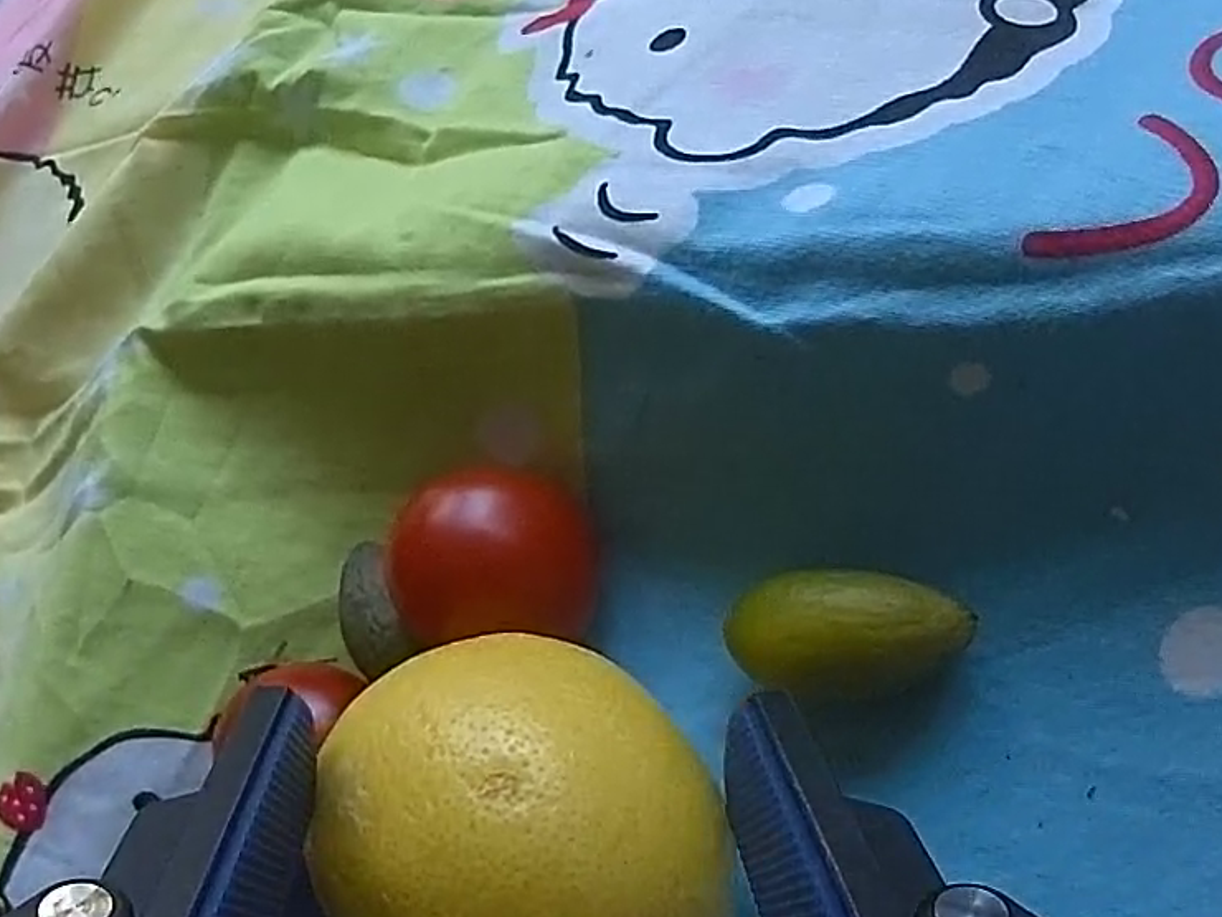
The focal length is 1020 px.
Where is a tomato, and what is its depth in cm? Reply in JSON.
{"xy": [492, 551], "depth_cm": 14.6}
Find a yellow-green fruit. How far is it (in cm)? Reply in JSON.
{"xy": [814, 633], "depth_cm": 12.8}
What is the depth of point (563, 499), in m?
0.154
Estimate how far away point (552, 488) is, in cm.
15.6
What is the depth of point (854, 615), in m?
0.127
